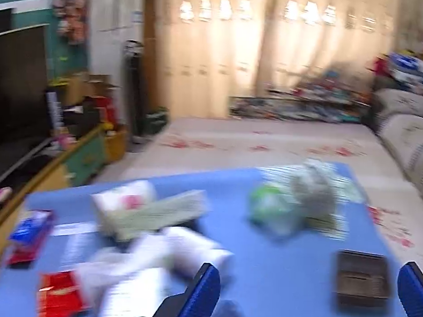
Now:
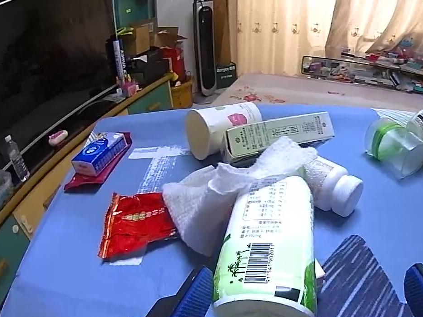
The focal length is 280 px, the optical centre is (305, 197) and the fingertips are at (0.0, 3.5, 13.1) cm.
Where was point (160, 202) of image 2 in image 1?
[77, 279]
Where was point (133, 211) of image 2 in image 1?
[58, 287]
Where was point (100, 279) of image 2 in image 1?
out of view
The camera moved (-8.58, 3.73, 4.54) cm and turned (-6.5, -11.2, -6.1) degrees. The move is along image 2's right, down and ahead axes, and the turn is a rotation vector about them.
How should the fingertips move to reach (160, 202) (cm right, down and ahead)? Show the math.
Same point in image 1: (77, 279)
Lens distortion: too large to triangulate
Depth by eye ≈ 26.3 cm
Right of the camera ≈ -15.1 cm
Down from the camera ≈ 0.5 cm
From the fingertips = (right, down, depth) - fingertips = (-15.1, 0.5, 26.3) - (0.0, 3.5, 13.1) = (-15.1, -3.0, 13.2) cm
Would closing now pinch that exact spot? no
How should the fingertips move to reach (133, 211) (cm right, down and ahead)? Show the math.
Same point in image 1: (58, 287)
Lens distortion: too large to triangulate
Depth by eye ≈ 25.0 cm
Right of the camera ≈ -17.8 cm
Down from the camera ≈ 1.5 cm
From the fingertips = (right, down, depth) - fingertips = (-17.8, 1.5, 25.0) - (0.0, 3.5, 13.1) = (-17.8, -2.0, 11.9) cm
Would closing now pinch that exact spot? no
